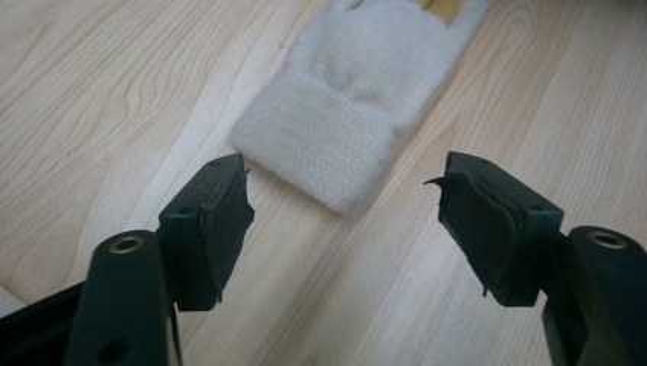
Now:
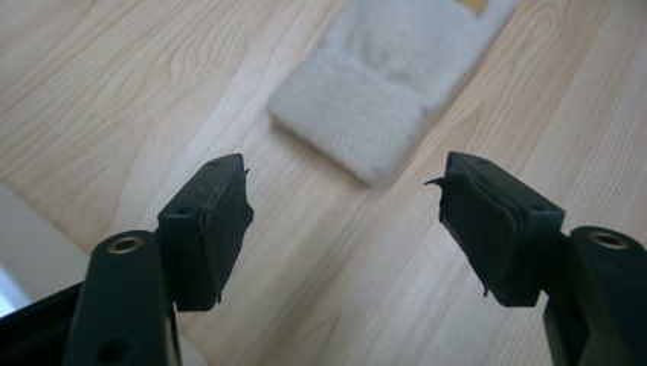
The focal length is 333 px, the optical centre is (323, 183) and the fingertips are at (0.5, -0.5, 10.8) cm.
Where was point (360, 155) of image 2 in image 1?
[329, 186]
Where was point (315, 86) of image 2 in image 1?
[278, 113]
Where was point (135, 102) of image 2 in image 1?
[90, 141]
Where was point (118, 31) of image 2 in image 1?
[70, 63]
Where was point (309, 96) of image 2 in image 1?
[272, 125]
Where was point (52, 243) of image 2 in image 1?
out of view
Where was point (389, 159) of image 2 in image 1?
[361, 187]
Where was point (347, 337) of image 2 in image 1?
out of view
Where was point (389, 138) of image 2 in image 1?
[360, 164]
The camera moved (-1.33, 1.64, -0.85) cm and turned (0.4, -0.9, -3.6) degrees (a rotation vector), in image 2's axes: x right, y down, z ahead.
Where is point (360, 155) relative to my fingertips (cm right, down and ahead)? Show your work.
Match in image 1: (329, 186)
Lens distortion: small
Corrected for the turn = (329, 186) rotated by (-0.4, 0.9, 3.6) degrees = (334, 189)
Parallax in y = 189 − 155 = 34 px
Pixels from centre = 189 − 183 = 6 px
Depth = (focal length × move down − pixels from centre × move ahead) / parallax = (333 × 1.64 − 6 × (-0.85)) / 34 = (546.12 − (-5.1)) / 34 = 551.22 / 34 = 16.2 cm
Right of the camera = (x − centre x) × depth / focal length = (360 − 323) × 16.2 / 333 = 1.8 cm
Down from the camera = (y − centre y) × depth / focal length = (155 − 183) × 16.2 / 333 = -1.4 cm
Offset = (right, down, depth) − fingertips = (1.8, -1.4, 16.2) − (0.5, -0.5, 10.8) = (1.3, -0.9, 5.4) cm
Would the fingertips close on that exact spot? no
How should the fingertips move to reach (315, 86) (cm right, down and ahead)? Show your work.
Match in image 1: (278, 113)
Lens distortion: small
Corrected for the turn = (278, 113) rotated by (-0.4, 0.9, 3.6) degrees = (288, 113)
Parallax in x = 288 − 315 = -27 px
Pixels from centre = 288 − 323 = -35 px
Depth = (focal length × move right − pixels from centre × move ahead) / parallax = (333 × (-1.33) − (-35) × (-0.85)) / (-27) = (-442.89 − 29.75) / (-27) = -472.64 / (-27) = 17.5 cm
Right of the camera = (x − centre x) × depth / focal length = (315 − 323) × 17.5 / 333 = -0.4 cm
Down from the camera = (y − centre y) × depth / focal length = (86 − 183) × 17.5 / 333 = -5.1 cm
Offset = (right, down, depth) − fingertips = (-0.4, -5.1, 17.5) − (0.5, -0.5, 10.8) = (-0.9, -4.6, 6.7) cm
Would the fingertips close on that exact spot? no
